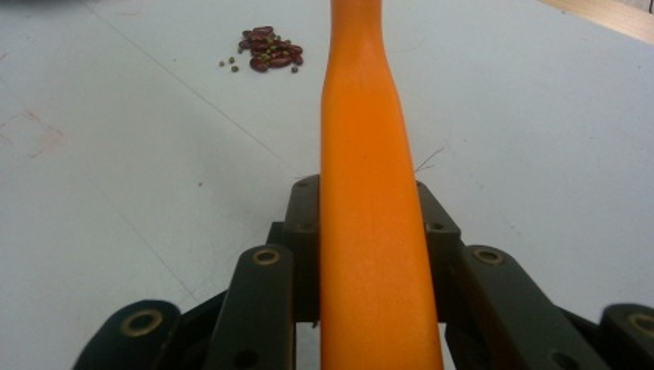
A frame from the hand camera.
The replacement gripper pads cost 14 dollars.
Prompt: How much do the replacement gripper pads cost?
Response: The replacement gripper pads cost 14 dollars.

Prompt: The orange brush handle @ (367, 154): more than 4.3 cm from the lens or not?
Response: yes

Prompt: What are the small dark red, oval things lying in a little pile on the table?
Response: They look like dried beans, probably kidney beans.

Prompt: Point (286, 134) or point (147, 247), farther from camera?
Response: That's point (286, 134).

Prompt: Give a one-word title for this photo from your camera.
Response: Grasp

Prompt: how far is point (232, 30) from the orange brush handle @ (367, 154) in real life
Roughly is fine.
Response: About 25 cm.

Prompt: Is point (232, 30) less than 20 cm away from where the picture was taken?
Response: no

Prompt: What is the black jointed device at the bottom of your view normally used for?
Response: Gripping and holding objects

